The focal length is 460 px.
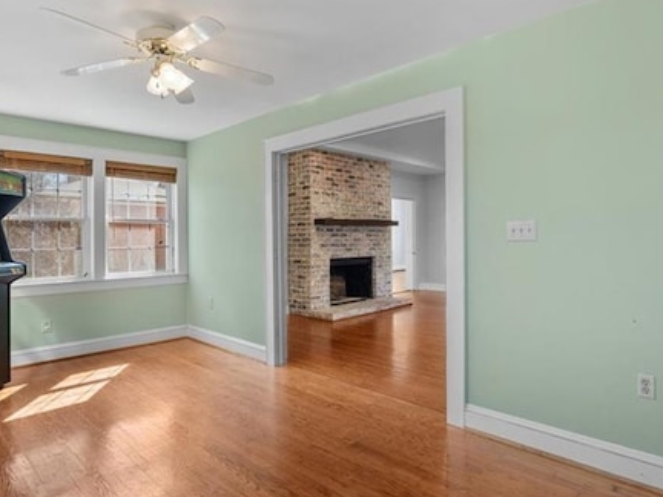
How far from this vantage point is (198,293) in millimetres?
5388

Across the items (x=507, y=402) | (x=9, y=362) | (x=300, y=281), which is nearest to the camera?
(x=507, y=402)

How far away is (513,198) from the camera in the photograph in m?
2.64

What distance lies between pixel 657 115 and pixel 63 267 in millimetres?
5048

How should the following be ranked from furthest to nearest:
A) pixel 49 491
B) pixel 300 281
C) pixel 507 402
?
pixel 300 281 → pixel 507 402 → pixel 49 491

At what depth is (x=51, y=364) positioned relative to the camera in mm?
4443

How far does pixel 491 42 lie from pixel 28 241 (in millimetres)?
4448

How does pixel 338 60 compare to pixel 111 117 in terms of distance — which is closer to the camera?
pixel 338 60

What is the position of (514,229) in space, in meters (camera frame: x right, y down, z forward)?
(1.06, -0.11, 2.63)

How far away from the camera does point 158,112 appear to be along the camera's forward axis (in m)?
4.26

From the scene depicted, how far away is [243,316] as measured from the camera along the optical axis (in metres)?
4.75

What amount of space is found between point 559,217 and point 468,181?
0.58 meters

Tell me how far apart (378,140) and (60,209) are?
4.00 m

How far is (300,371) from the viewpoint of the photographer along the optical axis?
4148mm

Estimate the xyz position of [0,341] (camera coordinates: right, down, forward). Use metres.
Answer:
(-2.66, 0.75, 3.72)

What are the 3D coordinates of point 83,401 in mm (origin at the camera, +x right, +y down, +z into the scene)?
(-1837, 1131, 3428)

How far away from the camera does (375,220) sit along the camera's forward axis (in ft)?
25.8

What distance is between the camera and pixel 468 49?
9.18 feet

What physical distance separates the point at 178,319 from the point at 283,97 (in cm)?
303

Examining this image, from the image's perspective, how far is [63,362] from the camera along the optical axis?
14.7ft

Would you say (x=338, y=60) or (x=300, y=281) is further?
(x=300, y=281)

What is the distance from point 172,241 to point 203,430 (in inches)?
121

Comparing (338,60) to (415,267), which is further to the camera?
(415,267)
